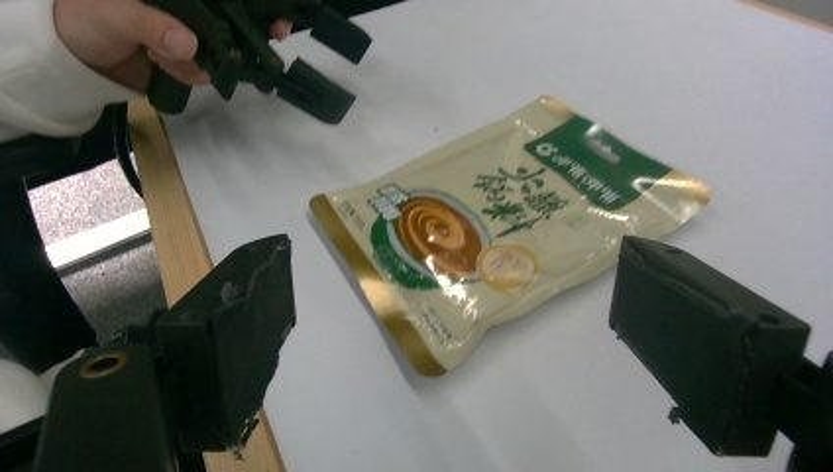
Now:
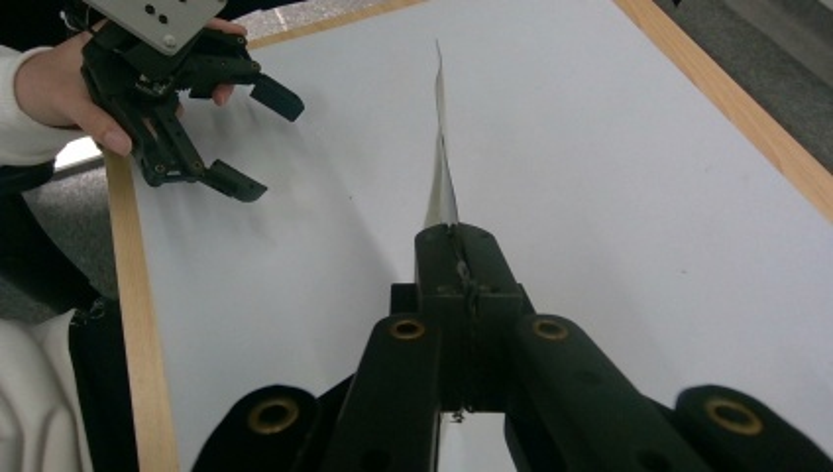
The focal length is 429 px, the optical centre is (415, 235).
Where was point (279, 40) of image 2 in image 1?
hidden
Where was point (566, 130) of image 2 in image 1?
[644, 51]
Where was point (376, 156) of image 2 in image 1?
[452, 94]
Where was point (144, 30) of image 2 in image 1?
out of view
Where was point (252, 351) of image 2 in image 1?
[359, 292]
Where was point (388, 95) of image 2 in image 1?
[445, 49]
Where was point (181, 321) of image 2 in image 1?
hidden
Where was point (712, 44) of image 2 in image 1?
hidden
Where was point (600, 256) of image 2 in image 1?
[744, 140]
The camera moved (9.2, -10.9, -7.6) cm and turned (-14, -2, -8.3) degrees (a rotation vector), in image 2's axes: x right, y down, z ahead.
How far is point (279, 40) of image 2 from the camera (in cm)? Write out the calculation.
In image 1: hidden, so can't triangulate
Depth by eye ≈ 42.3 cm
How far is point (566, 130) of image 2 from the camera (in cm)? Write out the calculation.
In image 1: (644, 51)
Lens distortion: small
Without the rotation = (644, 51) rotated by (14, 2, 8.3) degrees = (735, -51)
Disparity in y = -51 − 130 = -181 px
Pixels from centre = -51 − 235 = -286 px
Depth = (focal length × move down − pixels from centre × move ahead) / disparity = (429 × (-10.9) − (-286) × (-7.6)) / (-181) = (-4676.1 − 2173.6) / (-181) = -6849.7 / (-181) = 37.8 cm
